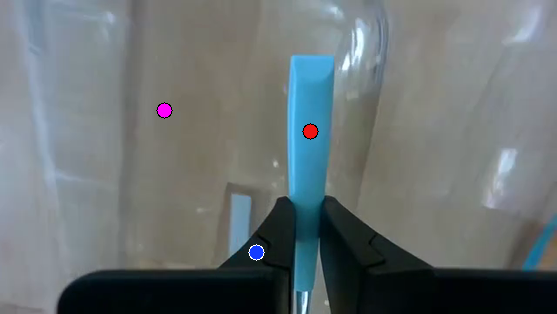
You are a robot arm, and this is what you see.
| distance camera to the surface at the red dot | 9.5 cm |
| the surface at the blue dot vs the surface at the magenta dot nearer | the surface at the blue dot |
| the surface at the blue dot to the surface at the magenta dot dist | 8.7 cm |
